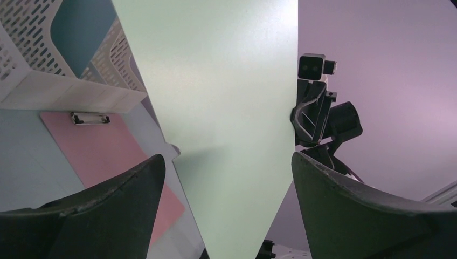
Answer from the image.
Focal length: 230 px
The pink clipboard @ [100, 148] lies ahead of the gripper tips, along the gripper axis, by 0.198 m.
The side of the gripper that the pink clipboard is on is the left.
